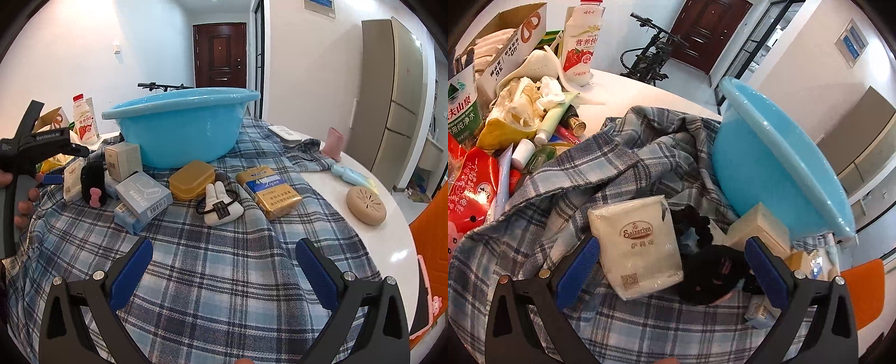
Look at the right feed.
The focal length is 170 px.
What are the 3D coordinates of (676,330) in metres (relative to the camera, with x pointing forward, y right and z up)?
(0.118, 0.004, -0.133)

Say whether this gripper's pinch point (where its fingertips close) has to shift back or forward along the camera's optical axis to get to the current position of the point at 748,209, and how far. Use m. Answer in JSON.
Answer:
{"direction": "forward", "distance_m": 0.054}

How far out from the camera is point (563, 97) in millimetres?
171

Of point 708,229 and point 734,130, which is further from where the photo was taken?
point 734,130

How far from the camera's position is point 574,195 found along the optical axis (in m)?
0.121

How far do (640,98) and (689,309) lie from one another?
1.117ft

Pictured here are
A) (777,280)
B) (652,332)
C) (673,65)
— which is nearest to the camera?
(777,280)

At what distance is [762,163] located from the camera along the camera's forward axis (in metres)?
0.144

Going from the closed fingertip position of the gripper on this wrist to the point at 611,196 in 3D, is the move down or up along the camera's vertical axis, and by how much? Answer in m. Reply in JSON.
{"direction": "up", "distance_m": 0.028}

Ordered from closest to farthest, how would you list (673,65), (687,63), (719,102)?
(719,102), (673,65), (687,63)

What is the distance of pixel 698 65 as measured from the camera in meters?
3.021

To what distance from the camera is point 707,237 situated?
142mm

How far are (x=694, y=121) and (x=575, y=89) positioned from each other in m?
0.203

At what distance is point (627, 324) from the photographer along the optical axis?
0.109 metres

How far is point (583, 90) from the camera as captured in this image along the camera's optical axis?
0.796ft

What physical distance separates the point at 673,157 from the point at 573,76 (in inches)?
9.71

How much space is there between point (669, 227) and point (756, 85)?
1.521 m

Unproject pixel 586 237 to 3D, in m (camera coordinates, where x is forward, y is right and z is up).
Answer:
(0.095, -0.053, -0.031)

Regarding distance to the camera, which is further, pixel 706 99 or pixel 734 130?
pixel 706 99

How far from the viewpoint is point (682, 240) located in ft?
0.468

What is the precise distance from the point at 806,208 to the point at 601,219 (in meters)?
0.172

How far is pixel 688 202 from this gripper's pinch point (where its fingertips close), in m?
0.058

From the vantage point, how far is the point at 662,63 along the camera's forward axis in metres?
1.460

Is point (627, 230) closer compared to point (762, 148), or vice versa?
point (627, 230)

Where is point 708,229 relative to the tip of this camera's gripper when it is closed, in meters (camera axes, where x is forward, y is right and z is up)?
(0.013, 0.033, -0.002)

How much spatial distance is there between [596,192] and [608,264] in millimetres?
56

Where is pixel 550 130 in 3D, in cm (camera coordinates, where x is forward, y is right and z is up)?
(15.6, -14.1, 6.7)
